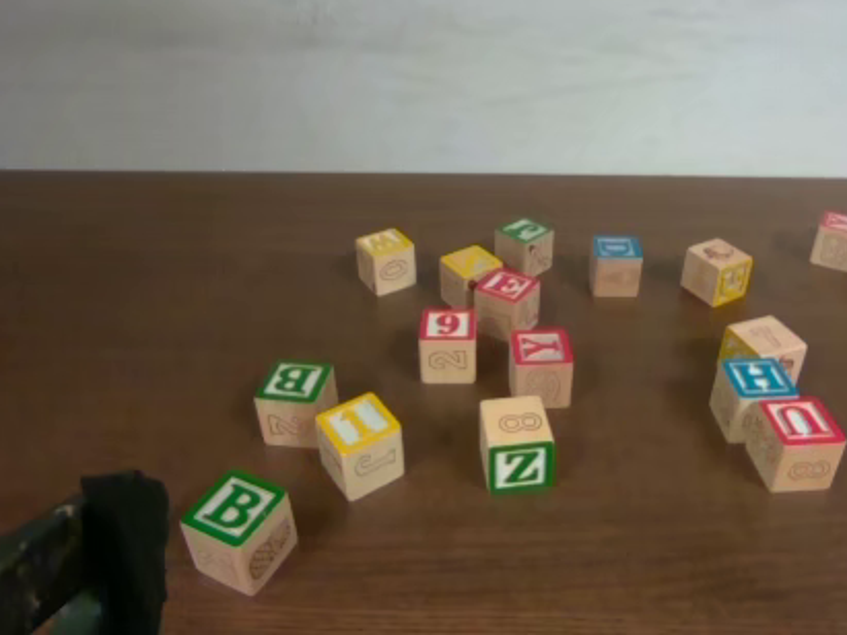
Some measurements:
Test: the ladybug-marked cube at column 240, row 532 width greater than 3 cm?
yes

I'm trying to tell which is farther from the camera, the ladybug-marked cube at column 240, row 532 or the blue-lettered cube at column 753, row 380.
the blue-lettered cube

